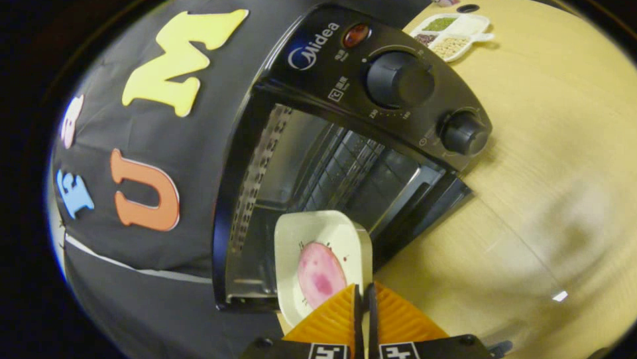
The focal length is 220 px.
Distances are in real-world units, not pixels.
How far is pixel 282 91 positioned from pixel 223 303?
0.847ft

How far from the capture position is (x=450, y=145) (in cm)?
13.2

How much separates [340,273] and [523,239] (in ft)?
0.562

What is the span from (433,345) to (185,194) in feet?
2.255

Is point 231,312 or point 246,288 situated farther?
point 246,288

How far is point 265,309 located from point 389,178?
0.236 m

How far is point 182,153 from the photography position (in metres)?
0.505

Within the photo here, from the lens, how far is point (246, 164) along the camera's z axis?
0.414 feet

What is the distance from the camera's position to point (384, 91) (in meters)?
0.091

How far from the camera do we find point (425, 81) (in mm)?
83

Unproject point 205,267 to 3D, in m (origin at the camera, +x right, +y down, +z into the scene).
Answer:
(-0.500, 0.391, 0.740)

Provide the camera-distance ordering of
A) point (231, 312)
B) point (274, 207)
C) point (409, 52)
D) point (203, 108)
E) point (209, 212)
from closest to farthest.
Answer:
1. point (409, 52)
2. point (231, 312)
3. point (274, 207)
4. point (203, 108)
5. point (209, 212)

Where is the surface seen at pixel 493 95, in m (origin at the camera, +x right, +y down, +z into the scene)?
(0.190, -0.119, 0.166)

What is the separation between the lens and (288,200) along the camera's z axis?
0.404 metres

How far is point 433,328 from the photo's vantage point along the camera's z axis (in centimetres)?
6.7

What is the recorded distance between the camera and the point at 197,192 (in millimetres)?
577

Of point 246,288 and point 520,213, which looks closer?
point 520,213

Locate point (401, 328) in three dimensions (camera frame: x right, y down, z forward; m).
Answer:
(0.036, 0.080, 0.073)

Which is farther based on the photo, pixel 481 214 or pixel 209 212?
pixel 209 212

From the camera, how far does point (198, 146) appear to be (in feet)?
1.677

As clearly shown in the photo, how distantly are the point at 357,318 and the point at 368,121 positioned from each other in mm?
122

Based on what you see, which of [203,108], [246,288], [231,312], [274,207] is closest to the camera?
[231,312]

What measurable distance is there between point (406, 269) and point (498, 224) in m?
0.126
